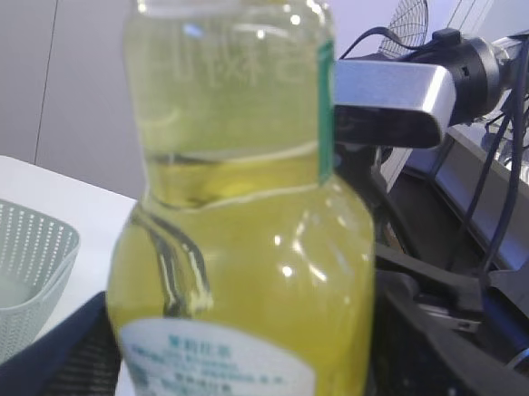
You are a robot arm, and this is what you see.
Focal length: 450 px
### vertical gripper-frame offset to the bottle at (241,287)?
Up: 1.1 in.

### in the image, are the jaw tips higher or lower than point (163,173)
Lower.

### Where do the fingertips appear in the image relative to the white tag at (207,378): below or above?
Above.

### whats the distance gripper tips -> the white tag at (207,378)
1.3 in.

